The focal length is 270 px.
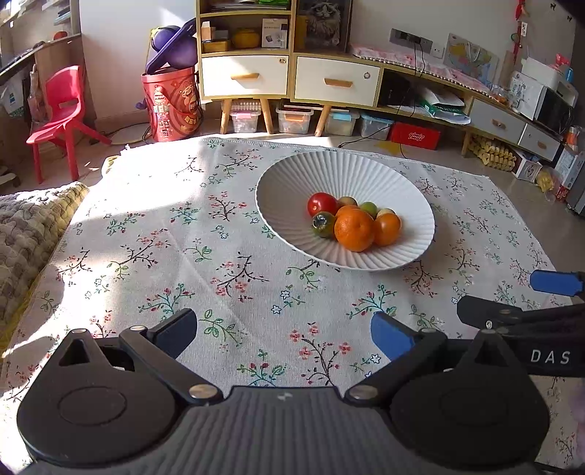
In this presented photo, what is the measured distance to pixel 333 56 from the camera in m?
0.90

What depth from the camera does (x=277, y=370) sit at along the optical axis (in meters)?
0.21

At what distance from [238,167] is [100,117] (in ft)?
4.94

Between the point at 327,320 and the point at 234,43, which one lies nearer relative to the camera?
the point at 327,320

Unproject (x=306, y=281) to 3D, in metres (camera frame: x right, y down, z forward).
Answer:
(0.022, 0.031, 0.268)

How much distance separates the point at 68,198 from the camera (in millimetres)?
325

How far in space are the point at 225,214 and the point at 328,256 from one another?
148 mm

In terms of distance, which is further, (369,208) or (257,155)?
(257,155)

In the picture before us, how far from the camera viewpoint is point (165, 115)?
104.1cm

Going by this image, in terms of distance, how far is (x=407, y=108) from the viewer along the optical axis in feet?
3.53

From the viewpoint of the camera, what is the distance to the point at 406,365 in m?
0.07

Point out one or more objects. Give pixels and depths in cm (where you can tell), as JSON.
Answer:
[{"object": "white ribbed bowl", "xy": [292, 182], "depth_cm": 33.6}, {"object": "red tomato", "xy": [322, 205], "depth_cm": 29.9}, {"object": "red chair", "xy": [61, 110]}, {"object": "tablecloth", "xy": [164, 237], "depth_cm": 29.5}, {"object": "red bucket", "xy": [172, 106], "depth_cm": 102.2}, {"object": "knitted cushion", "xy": [25, 227]}]

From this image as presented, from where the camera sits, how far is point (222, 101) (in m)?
1.10

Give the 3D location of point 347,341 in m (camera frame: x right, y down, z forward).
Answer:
(0.056, 0.081, 0.228)

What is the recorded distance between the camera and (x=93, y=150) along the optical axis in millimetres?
1120

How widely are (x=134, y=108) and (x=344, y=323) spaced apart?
1.60m

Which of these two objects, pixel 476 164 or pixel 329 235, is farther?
pixel 476 164

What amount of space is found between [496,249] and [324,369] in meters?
0.33
